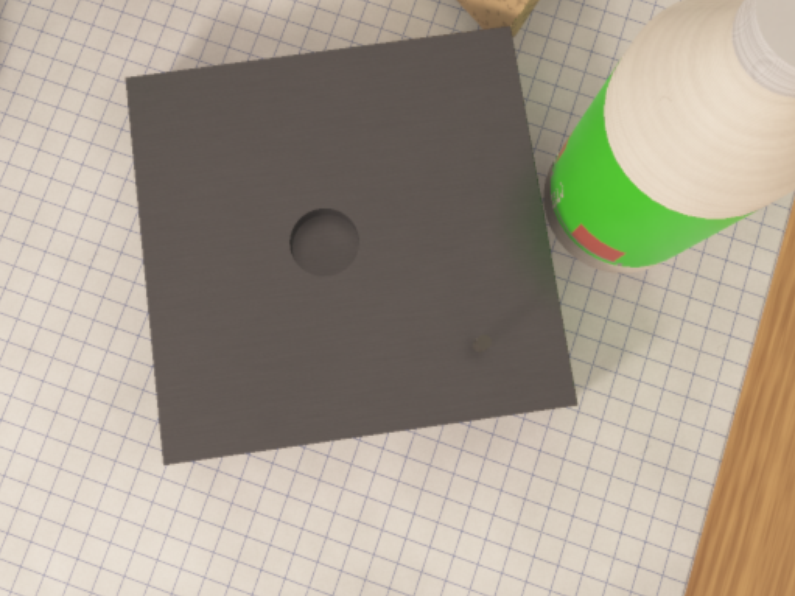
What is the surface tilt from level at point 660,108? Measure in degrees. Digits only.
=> 60
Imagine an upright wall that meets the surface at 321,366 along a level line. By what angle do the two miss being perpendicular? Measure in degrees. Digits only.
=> 0
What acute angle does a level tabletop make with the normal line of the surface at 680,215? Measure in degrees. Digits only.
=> 0
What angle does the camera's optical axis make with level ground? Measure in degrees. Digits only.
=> 82
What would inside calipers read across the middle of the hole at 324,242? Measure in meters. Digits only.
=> 0.027
